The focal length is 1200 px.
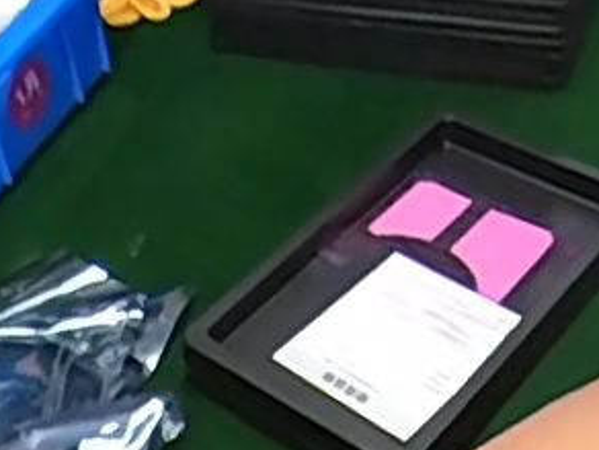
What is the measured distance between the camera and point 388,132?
55.5cm

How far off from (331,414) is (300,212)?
0.142 m

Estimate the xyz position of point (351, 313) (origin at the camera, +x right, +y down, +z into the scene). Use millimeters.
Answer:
(18, 31, 422)

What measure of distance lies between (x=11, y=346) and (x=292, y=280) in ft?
0.339

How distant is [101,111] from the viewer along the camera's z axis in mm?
542

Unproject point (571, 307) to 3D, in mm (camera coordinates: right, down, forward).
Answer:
(94, 28, 424)

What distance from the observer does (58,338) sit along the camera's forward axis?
424 mm

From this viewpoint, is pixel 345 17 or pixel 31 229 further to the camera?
pixel 345 17

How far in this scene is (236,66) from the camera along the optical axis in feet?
1.826

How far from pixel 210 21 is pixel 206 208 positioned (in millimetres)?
126

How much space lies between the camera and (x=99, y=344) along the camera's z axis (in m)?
0.424

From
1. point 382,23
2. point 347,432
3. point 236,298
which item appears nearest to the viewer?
point 347,432

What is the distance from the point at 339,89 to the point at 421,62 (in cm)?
3.9

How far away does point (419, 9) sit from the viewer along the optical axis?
52.1 cm

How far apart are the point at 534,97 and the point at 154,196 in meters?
0.172

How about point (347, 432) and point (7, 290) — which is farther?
point (7, 290)

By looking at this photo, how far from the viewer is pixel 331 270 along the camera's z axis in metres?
0.442

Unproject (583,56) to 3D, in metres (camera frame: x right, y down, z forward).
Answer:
(0.120, -0.071, 0.520)

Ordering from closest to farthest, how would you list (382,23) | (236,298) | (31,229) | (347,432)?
(347,432), (236,298), (31,229), (382,23)

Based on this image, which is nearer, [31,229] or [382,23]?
[31,229]

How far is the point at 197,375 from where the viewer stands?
0.401 meters

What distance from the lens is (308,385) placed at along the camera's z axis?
15.70 inches

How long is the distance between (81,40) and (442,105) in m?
0.164
